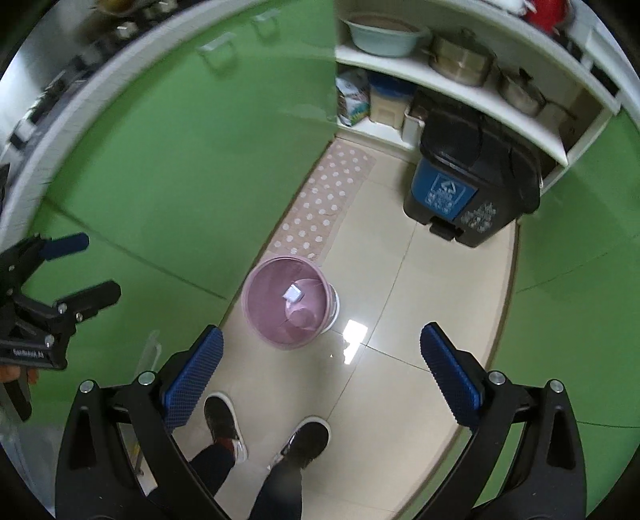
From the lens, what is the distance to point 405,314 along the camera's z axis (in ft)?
2.57

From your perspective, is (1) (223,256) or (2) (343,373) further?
(2) (343,373)

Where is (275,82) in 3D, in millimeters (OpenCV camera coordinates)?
(-105, -414, 461)

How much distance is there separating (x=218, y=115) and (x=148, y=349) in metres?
0.52

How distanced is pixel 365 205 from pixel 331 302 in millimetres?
525

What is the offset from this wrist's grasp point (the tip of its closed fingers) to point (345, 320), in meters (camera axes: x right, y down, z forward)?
(0.082, 0.163, 0.662)

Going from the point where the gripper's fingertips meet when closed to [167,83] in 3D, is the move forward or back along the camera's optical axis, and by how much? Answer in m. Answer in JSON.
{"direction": "forward", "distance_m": 0.105}

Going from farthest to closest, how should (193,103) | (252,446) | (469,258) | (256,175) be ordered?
(469,258) > (252,446) > (256,175) > (193,103)

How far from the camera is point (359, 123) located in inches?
37.44

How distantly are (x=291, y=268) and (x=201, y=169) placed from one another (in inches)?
13.37

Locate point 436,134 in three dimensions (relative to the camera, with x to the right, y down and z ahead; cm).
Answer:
(32.3, -34.9, 56.7)

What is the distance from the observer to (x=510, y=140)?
1.830 feet

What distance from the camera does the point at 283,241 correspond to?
896 millimetres

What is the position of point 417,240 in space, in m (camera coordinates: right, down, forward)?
(0.360, -0.071, 0.865)

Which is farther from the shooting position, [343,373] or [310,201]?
[310,201]

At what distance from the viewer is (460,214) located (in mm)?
697

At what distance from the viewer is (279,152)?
65.2cm

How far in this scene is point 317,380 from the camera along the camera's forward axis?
2.405ft

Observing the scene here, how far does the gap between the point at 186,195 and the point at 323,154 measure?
29.46 inches

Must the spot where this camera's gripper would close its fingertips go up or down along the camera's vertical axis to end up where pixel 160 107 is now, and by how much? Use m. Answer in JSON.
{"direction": "up", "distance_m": 0.259}

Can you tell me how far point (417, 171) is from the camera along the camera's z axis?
0.70 meters

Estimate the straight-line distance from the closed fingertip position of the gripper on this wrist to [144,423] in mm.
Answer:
99

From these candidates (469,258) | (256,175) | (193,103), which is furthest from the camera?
(469,258)

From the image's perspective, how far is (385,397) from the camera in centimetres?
69.8

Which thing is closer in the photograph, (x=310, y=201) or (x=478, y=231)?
(x=478, y=231)

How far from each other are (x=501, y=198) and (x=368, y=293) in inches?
20.62

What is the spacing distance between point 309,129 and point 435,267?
65.6cm
